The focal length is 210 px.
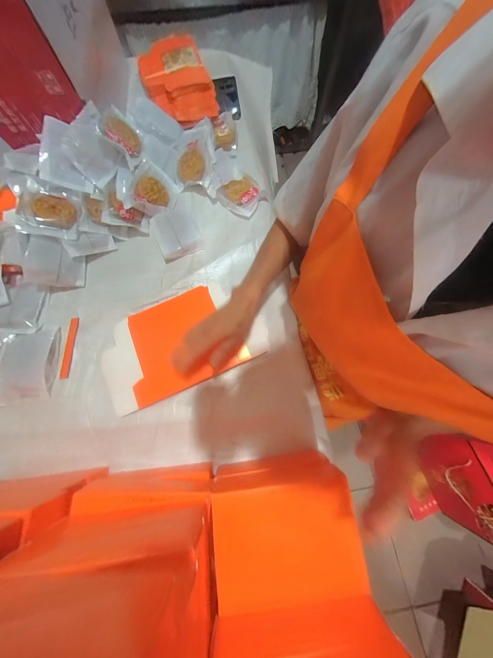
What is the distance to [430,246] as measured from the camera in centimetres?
12.9

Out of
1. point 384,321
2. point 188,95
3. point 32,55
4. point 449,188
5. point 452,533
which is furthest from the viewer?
point 452,533

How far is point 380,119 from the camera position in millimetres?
150

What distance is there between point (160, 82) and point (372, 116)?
27.31 inches

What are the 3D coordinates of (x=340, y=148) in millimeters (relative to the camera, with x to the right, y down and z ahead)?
(86, -165, 192)

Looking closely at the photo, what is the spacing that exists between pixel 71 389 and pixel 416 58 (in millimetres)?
564

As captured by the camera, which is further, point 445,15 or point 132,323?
point 132,323

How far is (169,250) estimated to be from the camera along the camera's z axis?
44.3 centimetres

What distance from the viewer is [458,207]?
118 millimetres

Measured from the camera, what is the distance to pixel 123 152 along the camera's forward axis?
0.440 metres

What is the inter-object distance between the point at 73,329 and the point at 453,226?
547 mm

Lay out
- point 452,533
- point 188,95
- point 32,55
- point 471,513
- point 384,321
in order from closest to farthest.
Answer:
1. point 384,321
2. point 32,55
3. point 188,95
4. point 471,513
5. point 452,533

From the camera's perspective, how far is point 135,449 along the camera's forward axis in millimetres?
356

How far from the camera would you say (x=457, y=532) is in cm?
87.3

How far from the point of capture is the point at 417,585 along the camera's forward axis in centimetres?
84.5

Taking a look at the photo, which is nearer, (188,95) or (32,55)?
(32,55)

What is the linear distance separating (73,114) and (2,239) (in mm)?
280

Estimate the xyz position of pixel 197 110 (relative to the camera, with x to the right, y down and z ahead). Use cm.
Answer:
(-12.7, -56.8, 54.5)

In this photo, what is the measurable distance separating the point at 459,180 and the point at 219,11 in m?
1.468

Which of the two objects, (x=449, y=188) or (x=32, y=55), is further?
(x=32, y=55)

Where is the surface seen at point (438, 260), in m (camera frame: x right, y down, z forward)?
(0.120, -0.043, 0.131)

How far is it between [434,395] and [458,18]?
9.56 inches

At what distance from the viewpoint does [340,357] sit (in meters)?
0.249
